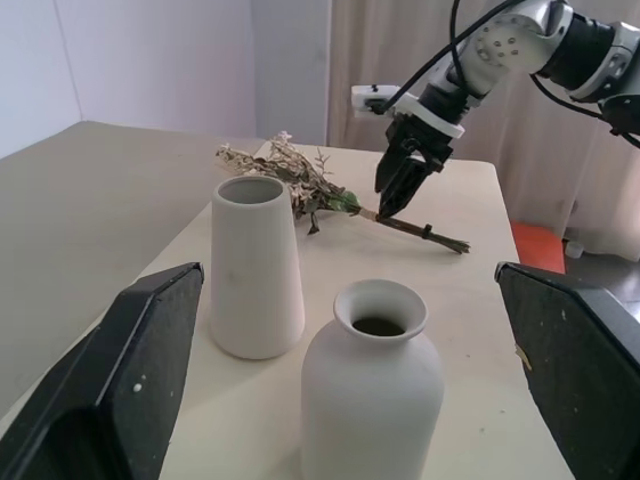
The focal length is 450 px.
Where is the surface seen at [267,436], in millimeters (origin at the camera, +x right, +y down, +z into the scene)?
(-36, 136, 305)

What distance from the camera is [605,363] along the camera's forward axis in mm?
68

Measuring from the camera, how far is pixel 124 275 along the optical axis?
465 mm

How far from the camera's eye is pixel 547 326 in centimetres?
8.4

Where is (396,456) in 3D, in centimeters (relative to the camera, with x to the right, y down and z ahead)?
(4.0, 11.3, 23.2)

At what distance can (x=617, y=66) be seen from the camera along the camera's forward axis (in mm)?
400

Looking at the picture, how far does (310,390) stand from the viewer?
230mm

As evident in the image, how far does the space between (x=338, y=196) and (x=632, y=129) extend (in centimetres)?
30.0

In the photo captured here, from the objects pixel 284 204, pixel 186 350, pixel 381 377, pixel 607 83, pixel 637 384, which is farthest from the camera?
pixel 607 83

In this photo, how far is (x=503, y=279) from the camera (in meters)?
0.100

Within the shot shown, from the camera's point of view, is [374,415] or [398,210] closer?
[374,415]

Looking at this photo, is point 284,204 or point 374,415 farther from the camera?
point 284,204

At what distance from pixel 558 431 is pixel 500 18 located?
0.397 metres

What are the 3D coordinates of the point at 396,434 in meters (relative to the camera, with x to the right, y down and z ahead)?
(0.038, 0.098, 0.223)

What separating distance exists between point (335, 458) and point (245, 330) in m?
0.139

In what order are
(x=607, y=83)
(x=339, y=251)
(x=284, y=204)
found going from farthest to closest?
(x=339, y=251) > (x=607, y=83) > (x=284, y=204)

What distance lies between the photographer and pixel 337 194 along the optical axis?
551 mm

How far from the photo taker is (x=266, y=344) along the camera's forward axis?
355mm

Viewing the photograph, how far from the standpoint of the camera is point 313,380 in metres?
0.229

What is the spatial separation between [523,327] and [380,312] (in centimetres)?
15.5

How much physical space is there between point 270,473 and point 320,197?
0.332m

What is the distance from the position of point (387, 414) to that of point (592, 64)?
369 mm

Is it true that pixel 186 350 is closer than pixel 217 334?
Yes
